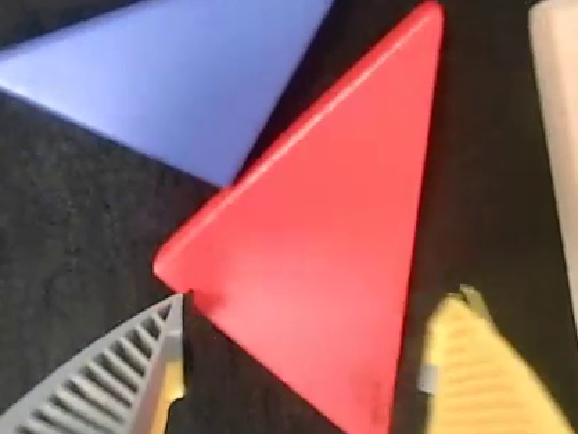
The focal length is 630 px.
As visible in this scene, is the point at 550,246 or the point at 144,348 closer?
the point at 144,348

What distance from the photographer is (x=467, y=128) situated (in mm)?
118

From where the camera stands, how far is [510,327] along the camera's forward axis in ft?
0.452

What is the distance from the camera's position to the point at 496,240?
12.8 centimetres

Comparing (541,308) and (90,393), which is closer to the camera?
(90,393)

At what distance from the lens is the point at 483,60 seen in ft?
0.371

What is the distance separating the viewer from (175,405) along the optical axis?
0.460ft

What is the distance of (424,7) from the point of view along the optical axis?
10.7 centimetres

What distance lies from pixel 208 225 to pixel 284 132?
0.022 m

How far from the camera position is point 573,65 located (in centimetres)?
10.7

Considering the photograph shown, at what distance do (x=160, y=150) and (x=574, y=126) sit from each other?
0.228 ft

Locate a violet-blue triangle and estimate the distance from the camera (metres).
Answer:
(176, 67), 0.103 metres

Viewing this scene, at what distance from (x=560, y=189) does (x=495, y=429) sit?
4.9 centimetres

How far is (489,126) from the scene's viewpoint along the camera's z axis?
0.118 m

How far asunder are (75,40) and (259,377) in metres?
0.080

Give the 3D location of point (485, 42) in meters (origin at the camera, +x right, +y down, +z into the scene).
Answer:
(0.033, -0.030, 0.112)

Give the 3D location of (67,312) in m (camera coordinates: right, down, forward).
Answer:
(-0.046, 0.020, 0.127)

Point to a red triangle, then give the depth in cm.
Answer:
(315, 219), 11.9 cm
